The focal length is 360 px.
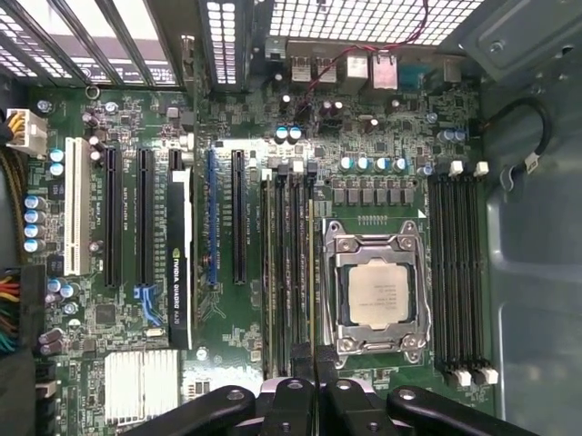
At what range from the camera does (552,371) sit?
22.0cm

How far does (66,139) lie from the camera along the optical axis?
8.68 inches

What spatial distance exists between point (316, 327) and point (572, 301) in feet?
0.505

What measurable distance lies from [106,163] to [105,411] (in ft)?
0.517

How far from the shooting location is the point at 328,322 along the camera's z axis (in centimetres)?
24.9

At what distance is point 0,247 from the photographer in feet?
0.692

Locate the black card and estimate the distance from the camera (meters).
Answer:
(180, 262), 0.174 meters

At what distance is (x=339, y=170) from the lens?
259 millimetres

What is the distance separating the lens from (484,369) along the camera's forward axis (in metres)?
0.252

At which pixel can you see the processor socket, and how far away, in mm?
(376, 292), 251 mm

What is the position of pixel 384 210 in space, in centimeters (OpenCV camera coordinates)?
(6.8, -0.9, 26.2)

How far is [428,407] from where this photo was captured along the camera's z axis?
0.101m

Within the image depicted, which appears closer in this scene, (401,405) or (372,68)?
(401,405)

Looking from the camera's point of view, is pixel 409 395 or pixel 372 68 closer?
pixel 409 395

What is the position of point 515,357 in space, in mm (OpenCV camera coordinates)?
(157, 95, 249)

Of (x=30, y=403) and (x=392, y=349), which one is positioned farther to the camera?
(x=392, y=349)

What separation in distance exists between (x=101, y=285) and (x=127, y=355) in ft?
0.159

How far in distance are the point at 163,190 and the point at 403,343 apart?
19.8 cm

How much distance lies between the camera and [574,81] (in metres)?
0.203
